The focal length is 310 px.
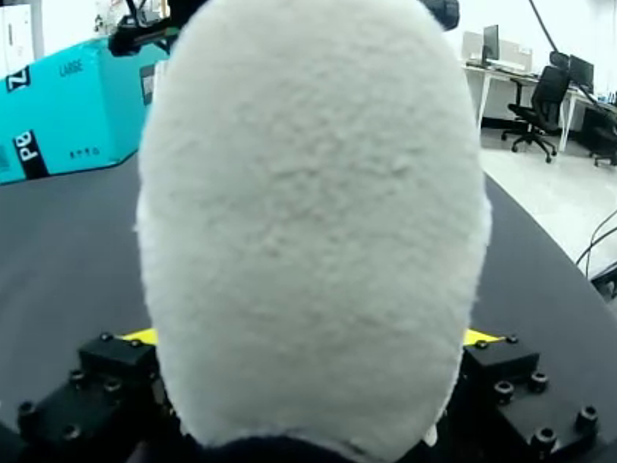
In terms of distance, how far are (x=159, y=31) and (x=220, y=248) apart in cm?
11.6

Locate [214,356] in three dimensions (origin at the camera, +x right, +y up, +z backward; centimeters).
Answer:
(-1.6, -2.2, -4.9)

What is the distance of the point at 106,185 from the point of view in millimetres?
271

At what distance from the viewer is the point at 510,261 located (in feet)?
0.540

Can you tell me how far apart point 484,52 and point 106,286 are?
3.480 meters

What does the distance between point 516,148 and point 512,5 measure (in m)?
1.869

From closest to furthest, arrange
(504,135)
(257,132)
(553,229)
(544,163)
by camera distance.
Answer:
(257,132) → (553,229) → (544,163) → (504,135)

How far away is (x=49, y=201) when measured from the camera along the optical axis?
248 millimetres

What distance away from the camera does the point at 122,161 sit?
320mm

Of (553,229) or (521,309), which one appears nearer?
(521,309)

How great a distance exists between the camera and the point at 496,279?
0.503ft

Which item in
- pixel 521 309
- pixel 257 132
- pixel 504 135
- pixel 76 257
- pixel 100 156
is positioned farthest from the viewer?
pixel 504 135

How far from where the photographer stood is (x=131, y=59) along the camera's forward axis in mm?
305

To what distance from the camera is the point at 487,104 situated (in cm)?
292.1

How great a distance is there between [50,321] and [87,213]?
130 mm

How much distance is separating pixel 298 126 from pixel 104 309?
15.8 cm

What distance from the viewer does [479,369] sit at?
0.209 feet

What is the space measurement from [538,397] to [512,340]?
0.026 m

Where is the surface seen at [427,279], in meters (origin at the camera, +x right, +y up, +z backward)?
(0.019, -0.008, -0.047)

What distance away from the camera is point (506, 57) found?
8.542ft

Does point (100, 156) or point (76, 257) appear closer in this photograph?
point (76, 257)

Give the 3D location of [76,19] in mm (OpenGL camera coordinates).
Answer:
(-2731, 2434, -2177)
